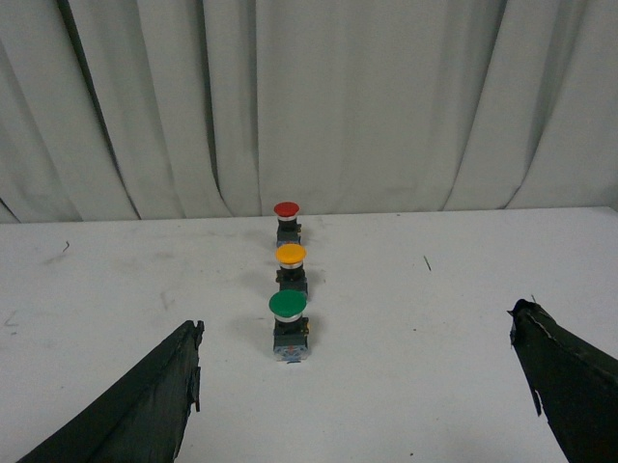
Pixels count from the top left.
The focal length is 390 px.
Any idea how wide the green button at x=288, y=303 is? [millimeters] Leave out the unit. 37
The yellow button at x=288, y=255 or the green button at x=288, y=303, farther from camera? yellow button
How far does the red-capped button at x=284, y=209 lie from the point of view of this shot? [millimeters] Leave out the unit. 577
